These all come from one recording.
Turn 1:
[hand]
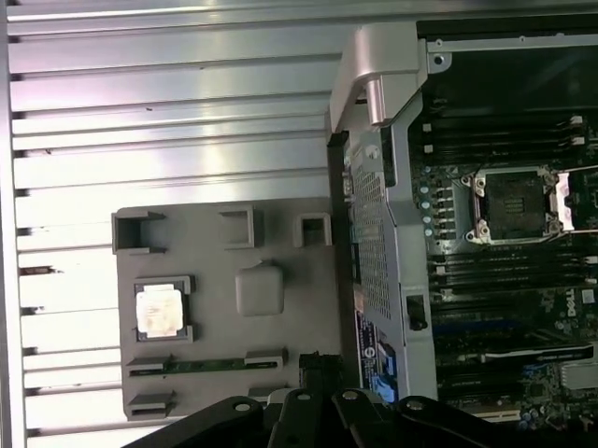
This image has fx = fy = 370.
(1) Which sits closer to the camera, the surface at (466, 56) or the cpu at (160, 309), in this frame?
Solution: The surface at (466, 56).
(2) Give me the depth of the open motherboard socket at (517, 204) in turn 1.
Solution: 36.3 cm.
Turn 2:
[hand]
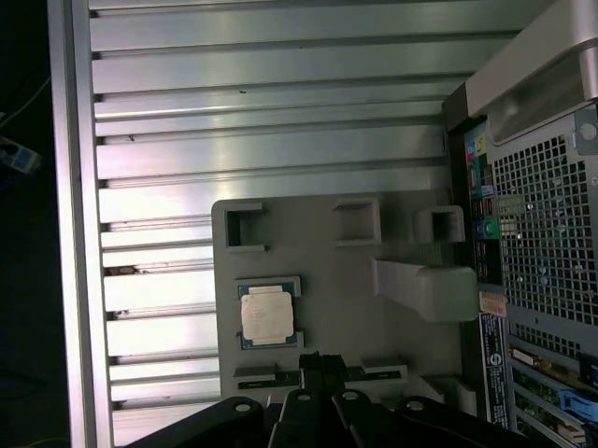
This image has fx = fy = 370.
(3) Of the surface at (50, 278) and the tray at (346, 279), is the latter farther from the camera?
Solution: Nope.
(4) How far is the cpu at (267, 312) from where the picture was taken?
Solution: 31.2 cm.
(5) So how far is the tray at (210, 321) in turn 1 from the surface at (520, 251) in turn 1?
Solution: 31.4 cm.
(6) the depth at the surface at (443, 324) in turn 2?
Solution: 33.2 cm.
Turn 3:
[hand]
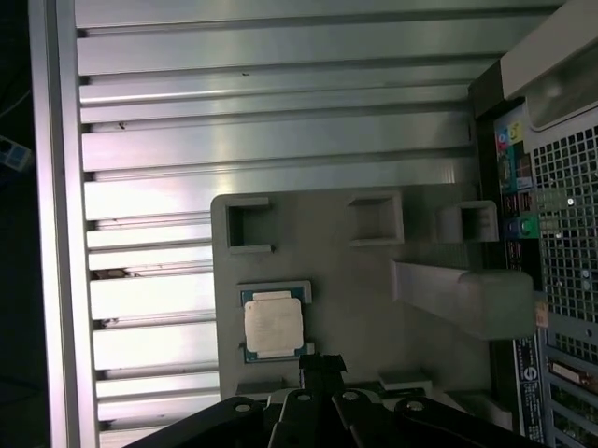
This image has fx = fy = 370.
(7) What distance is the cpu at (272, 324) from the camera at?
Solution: 27.6 cm.
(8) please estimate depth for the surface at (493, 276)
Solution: 16.1 cm.
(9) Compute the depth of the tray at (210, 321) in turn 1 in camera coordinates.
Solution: 36.3 cm.
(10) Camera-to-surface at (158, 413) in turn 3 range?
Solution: 29.3 cm.
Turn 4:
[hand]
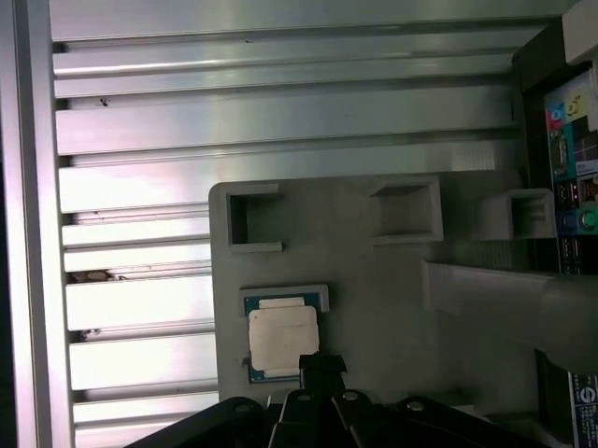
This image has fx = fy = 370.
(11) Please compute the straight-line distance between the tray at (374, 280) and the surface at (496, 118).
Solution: 14.6 cm.
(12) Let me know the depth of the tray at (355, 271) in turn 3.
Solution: 29.5 cm.
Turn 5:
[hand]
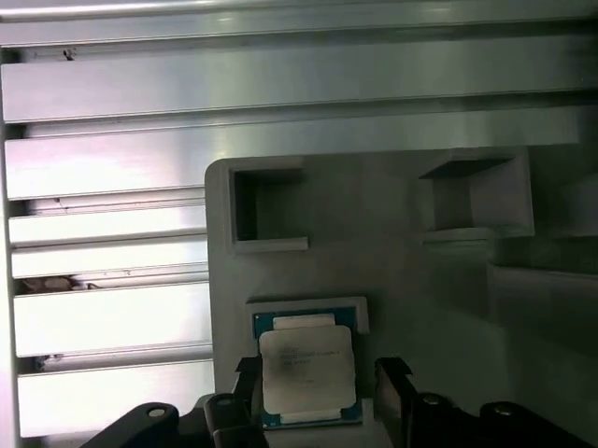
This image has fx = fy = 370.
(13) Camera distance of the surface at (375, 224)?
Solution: 18.7 cm.
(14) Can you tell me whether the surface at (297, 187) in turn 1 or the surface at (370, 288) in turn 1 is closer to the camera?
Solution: The surface at (370, 288) in turn 1.
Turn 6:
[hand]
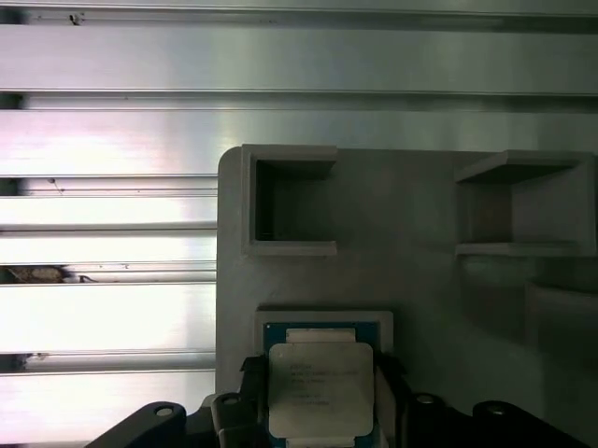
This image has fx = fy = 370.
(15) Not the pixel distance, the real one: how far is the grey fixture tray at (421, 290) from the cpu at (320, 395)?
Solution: 6.4 cm.
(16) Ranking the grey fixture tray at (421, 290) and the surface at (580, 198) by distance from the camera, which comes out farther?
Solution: The grey fixture tray at (421, 290).
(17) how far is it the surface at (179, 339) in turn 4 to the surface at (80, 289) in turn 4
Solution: 7.5 cm.
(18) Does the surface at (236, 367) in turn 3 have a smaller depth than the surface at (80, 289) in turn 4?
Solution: Nope.
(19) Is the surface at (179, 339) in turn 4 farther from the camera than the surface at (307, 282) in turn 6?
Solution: Yep.
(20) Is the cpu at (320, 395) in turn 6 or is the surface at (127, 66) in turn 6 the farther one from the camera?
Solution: The surface at (127, 66) in turn 6.
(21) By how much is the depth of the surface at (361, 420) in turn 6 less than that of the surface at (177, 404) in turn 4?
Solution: 10.2 cm.
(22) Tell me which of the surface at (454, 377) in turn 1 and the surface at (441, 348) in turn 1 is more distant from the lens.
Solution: The surface at (454, 377) in turn 1.
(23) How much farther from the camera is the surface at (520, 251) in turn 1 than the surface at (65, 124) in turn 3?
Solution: 6.6 cm.
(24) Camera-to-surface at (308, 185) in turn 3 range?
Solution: 30.2 cm.
